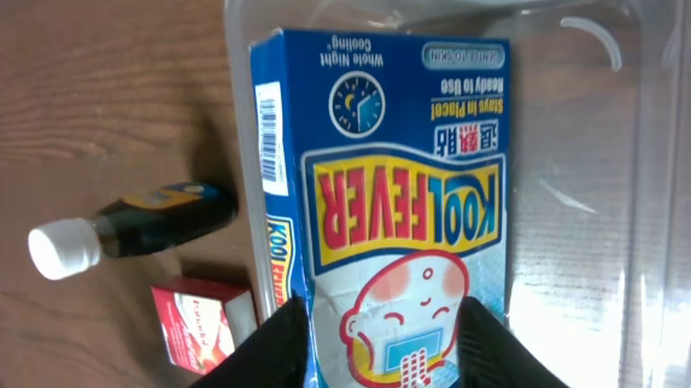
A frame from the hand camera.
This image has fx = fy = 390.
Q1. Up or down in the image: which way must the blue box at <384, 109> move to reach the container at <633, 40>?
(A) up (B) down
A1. A

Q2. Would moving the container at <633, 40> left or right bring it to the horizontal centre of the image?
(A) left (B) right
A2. A

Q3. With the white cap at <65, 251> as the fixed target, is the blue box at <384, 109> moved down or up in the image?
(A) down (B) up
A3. A

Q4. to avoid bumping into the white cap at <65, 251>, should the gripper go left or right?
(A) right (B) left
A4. A

